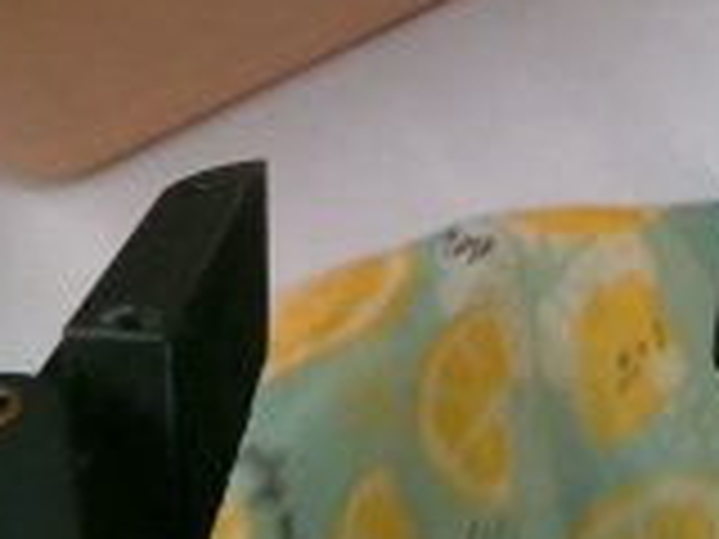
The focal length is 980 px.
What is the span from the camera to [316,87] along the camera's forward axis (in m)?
0.24

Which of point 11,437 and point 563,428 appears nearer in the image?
point 11,437

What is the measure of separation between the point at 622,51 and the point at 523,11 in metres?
0.03

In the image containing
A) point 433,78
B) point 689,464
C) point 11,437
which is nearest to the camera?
point 11,437

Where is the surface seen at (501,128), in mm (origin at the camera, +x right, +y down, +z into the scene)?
(34, -34, 232)

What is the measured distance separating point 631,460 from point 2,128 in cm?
14.7

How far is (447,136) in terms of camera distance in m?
0.23

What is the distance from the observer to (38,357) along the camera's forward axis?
0.722 feet

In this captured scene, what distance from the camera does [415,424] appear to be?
184 millimetres

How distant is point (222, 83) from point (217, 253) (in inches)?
6.01

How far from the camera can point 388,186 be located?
0.23 meters

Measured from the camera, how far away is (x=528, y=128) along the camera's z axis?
23.0 cm

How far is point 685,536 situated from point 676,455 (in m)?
0.01

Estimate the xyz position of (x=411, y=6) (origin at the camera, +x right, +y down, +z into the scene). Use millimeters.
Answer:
(13, -67, 243)

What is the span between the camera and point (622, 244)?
0.648ft

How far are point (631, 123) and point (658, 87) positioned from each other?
0.01 meters

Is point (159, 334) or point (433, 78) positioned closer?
point (159, 334)

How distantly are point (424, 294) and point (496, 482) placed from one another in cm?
3.8

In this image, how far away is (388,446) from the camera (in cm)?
18.3

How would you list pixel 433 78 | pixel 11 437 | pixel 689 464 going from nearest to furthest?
pixel 11 437 < pixel 689 464 < pixel 433 78

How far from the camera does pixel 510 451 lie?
0.18 meters

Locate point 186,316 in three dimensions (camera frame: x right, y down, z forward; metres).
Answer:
(-0.013, 0.003, 0.077)

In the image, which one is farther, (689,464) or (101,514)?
(689,464)
